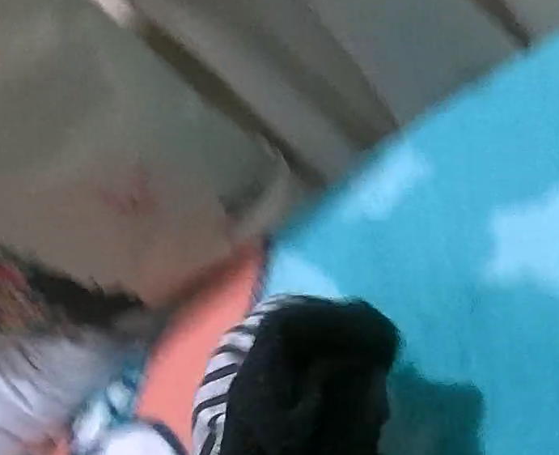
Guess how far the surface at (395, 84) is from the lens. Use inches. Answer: 11.3 inches
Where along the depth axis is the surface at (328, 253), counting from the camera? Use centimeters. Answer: 25.5 centimeters
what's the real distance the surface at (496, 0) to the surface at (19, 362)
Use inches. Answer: 19.1 inches
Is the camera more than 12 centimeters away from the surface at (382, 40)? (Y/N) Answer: Y
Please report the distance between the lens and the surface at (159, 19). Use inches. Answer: 10.3 inches
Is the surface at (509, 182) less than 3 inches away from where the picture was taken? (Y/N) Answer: N
